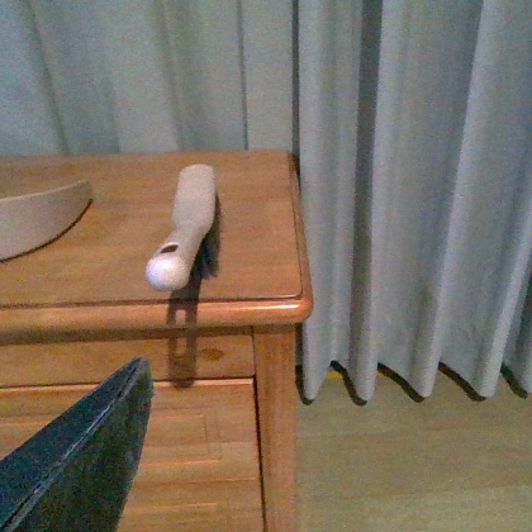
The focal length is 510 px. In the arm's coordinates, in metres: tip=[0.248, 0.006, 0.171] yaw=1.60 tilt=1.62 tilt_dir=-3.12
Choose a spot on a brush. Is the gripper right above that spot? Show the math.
Brush: at (188, 223)
Where the gripper would land: below the picture
Error right in the picture: about -0.111 m
Error up in the picture: about 0.303 m
Picture right, in the arm's axes = (cos(yaw), sin(yaw)) = (cos(1.60), sin(1.60)) = (-0.029, 1.000)
Picture up, in the arm's axes = (-sin(yaw), cos(yaw)) = (-1.000, -0.029)
Move = error right * picture right + error up * picture up = -0.111 * (-0.029, 1.000) + 0.303 * (-1.000, -0.029) = (-0.300, -0.120) m
Target = tip + move = (0.248, 0.006) + (-0.300, -0.120) = (-0.052, -0.114) m
Distance to move = sqrt((-0.300)^2 + (-0.120)^2) = 0.323 m
Lined up (within 0.02 m)? 0.323 >= 0.02, so no
